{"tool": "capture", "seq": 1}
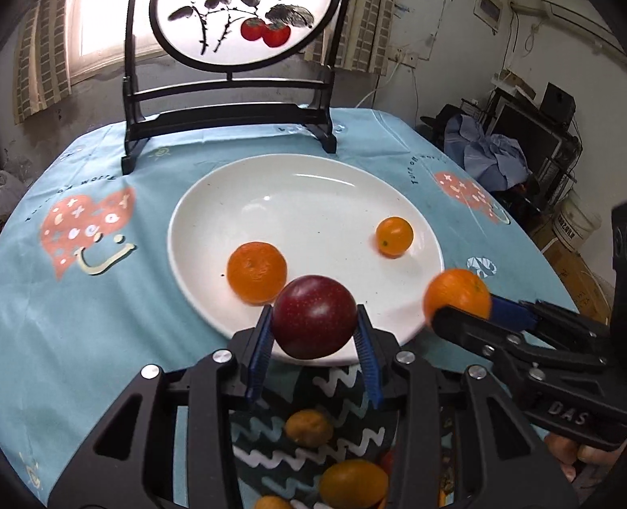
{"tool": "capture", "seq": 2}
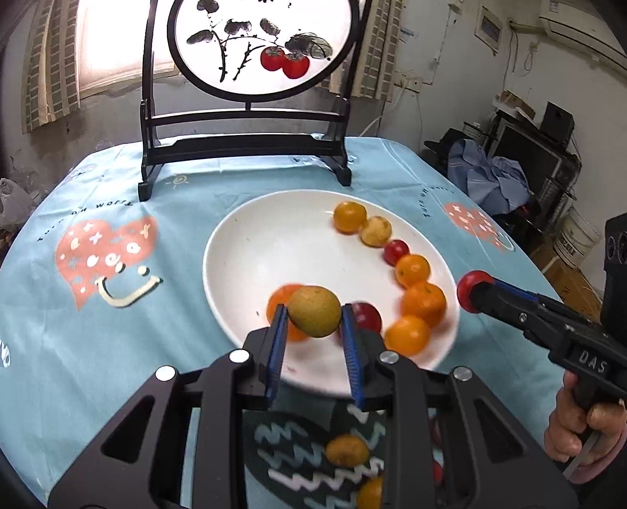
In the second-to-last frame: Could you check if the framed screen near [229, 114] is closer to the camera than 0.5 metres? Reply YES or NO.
YES
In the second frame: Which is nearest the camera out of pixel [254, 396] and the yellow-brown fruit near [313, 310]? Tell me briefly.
pixel [254, 396]
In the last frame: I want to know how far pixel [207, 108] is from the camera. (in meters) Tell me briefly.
About 0.786 metres from the camera.
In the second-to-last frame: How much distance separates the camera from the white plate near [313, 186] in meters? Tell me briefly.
About 0.296 metres from the camera.
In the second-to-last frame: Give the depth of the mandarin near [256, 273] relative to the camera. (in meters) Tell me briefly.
0.166 metres or so.
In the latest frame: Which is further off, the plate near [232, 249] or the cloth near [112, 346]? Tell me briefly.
The plate is further away.
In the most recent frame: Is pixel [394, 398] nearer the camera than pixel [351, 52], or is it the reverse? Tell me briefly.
Pixel [394, 398], it seems.
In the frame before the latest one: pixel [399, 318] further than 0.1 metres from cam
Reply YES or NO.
YES
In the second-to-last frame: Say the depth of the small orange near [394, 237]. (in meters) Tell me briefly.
0.227 metres or so.
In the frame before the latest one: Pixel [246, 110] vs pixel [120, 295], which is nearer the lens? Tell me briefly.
Closer: pixel [120, 295]
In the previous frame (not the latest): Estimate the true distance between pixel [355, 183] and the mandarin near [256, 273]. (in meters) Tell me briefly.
They're about 0.193 metres apart.
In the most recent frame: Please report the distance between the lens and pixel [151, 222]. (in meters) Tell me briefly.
I'd estimate 0.258 metres.
